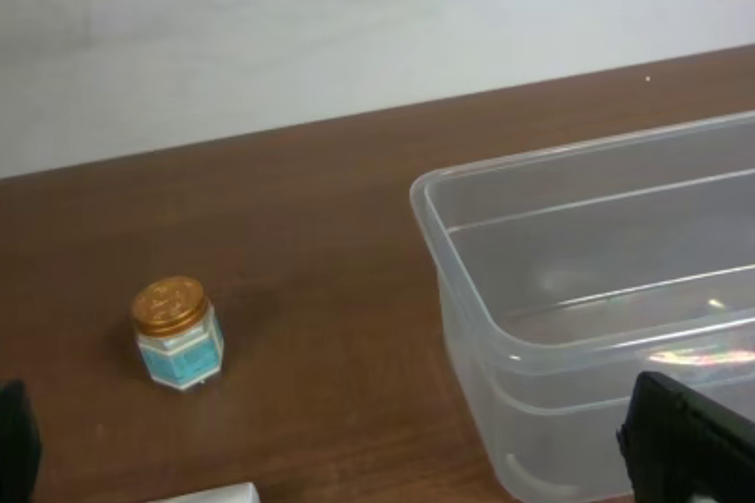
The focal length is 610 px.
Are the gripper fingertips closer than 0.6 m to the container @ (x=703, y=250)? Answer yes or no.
yes
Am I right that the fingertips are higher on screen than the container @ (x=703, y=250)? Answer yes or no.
no
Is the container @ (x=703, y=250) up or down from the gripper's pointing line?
down
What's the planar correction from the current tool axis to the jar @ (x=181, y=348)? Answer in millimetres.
left by 80 mm, down by 139 mm
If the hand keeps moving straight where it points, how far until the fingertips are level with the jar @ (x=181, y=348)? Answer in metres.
0.177 m
